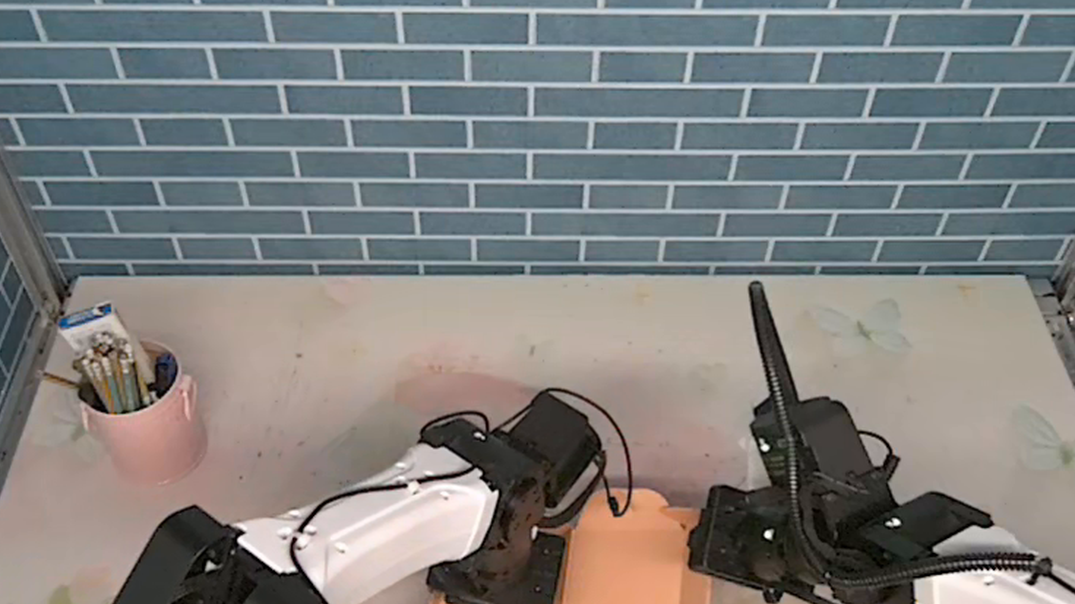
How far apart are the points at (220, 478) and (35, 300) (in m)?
0.376
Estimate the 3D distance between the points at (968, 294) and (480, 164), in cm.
58.5
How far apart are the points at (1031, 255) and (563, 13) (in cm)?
63.2
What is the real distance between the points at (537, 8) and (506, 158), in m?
0.173
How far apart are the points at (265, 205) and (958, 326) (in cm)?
79.1
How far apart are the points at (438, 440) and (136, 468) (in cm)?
48.9
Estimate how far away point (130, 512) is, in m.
1.045
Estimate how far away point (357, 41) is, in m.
1.033
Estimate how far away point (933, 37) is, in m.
1.028
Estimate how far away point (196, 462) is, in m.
1.078
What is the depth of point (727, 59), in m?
1.044
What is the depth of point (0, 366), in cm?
118.5
